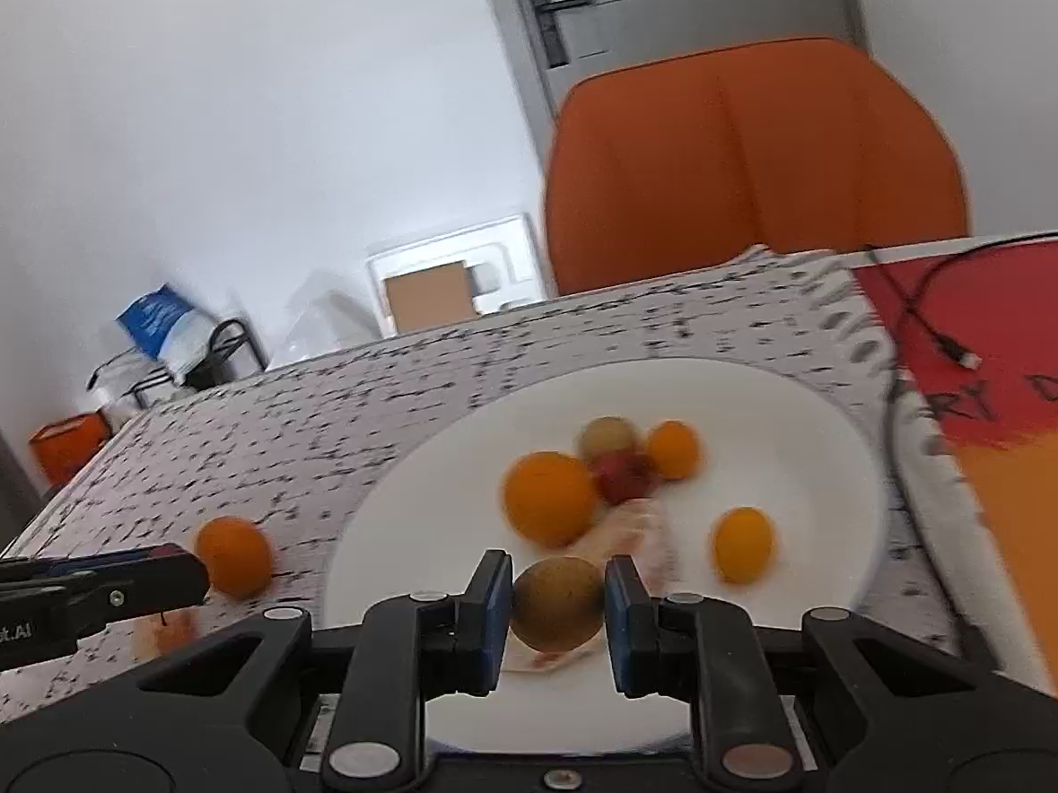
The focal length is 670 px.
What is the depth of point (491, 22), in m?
1.464
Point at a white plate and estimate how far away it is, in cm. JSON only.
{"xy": [780, 448], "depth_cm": 26.1}
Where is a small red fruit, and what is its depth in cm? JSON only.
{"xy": [625, 477], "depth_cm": 27.2}
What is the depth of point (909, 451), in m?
0.255
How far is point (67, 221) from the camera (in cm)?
178.5
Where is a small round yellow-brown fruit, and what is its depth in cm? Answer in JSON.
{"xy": [561, 590], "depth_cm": 12.6}
